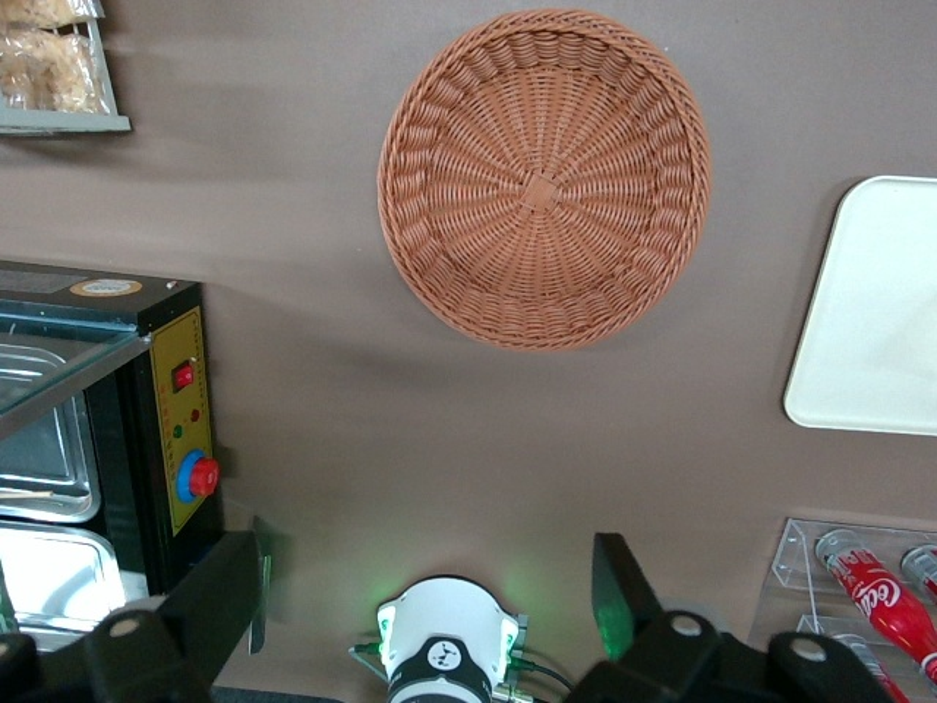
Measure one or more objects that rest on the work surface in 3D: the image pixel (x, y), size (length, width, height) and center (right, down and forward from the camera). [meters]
round wicker basket: [543, 180]; [0.284, 0.280, 0.059]; [0.067, -0.147, 0.531] m

